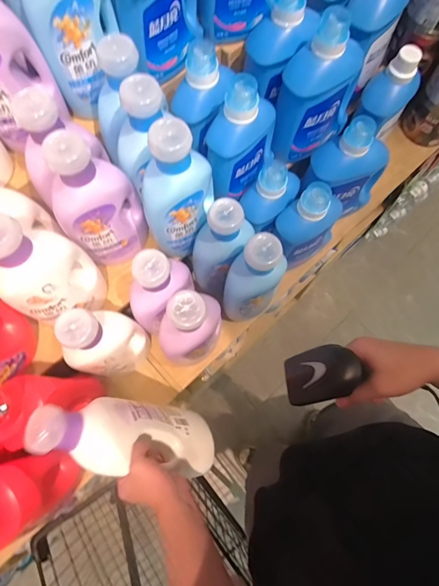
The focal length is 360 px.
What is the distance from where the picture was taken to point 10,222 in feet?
1.553

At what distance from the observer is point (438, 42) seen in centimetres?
89.5

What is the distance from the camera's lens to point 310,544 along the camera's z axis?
552 mm

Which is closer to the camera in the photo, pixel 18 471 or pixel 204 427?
pixel 18 471

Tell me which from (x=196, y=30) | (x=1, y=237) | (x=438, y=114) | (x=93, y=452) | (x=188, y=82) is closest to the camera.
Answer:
(x=1, y=237)

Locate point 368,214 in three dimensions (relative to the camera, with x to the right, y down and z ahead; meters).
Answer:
(0.574, -0.302, 1.391)

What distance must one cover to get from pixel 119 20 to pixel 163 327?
0.561 metres

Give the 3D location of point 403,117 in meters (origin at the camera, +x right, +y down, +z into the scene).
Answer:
(0.557, -0.529, 1.088)

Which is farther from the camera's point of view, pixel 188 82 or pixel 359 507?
pixel 188 82

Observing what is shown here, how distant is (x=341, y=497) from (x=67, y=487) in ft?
1.666

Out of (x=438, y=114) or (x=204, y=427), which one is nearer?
(x=204, y=427)

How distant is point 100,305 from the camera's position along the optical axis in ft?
2.412

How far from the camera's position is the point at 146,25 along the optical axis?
2.120 feet

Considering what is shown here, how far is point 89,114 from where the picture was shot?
0.715 m

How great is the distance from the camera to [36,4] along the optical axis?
53.9cm

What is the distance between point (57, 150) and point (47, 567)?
2.760 feet

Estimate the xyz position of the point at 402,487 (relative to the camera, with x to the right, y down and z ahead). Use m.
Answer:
(0.296, 0.314, 0.582)

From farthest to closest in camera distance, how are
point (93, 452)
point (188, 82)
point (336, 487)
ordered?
point (188, 82) > point (336, 487) > point (93, 452)

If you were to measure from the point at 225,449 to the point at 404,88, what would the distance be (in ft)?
4.577

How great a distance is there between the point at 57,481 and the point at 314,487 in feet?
1.559

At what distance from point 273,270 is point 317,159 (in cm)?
31.8

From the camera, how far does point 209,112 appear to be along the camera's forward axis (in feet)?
2.295

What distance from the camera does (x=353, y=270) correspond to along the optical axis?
1.812 m
